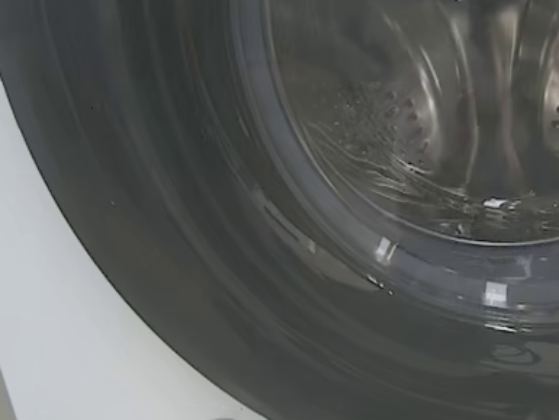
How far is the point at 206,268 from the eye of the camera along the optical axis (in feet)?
1.206

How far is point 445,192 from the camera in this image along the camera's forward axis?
0.393 meters

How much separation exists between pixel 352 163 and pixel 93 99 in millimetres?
129

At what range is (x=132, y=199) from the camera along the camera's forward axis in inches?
13.87

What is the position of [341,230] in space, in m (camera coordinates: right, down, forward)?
(0.033, 0.011, 0.387)

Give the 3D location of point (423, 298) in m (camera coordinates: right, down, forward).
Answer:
(0.079, 0.049, 0.391)

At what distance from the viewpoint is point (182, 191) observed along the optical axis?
0.356 metres

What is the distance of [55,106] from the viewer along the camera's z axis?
330mm

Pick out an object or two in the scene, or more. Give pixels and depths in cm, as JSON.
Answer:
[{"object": "machine", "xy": [115, 384], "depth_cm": 43.4}, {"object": "door", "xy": [129, 167], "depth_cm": 34.8}]

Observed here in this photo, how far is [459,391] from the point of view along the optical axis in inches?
14.82

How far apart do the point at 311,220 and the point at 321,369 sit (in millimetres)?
80

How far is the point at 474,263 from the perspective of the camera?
39.8 cm

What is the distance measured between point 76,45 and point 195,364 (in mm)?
165

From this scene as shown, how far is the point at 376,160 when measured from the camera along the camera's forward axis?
38.7cm

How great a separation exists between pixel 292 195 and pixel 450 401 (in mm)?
141
